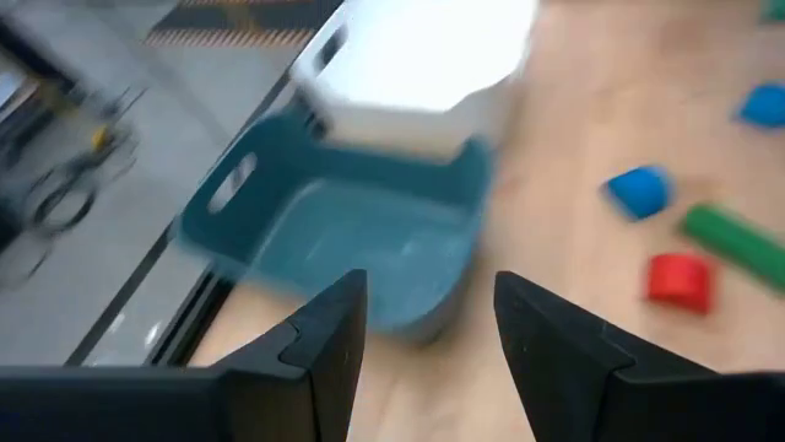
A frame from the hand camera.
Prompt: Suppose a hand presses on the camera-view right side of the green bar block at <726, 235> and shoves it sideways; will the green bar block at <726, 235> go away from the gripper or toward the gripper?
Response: Toward the gripper.

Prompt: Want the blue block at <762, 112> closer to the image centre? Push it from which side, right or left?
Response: Right.

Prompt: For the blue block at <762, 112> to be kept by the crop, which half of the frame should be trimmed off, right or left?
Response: Left.

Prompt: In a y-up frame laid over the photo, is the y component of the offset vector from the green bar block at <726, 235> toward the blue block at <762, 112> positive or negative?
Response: Positive.

